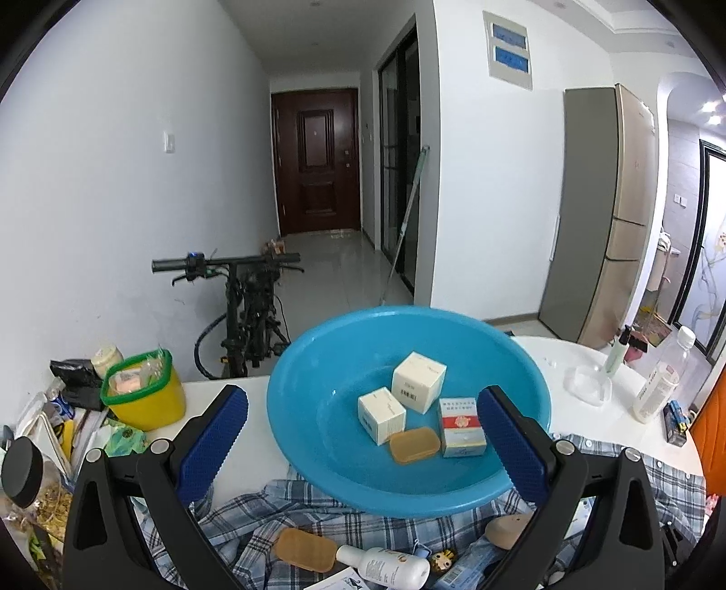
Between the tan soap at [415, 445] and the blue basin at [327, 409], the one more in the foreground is the tan soap.
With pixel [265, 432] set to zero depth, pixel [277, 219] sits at three hundred fifty centimetres.
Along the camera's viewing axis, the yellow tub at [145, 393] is twenty-nine centimetres out.
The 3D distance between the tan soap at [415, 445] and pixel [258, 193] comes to two hundred ninety-one centimetres.
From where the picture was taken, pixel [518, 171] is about one hundred thirty-two centimetres away.
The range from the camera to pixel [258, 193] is two hundred sixty-two centimetres.
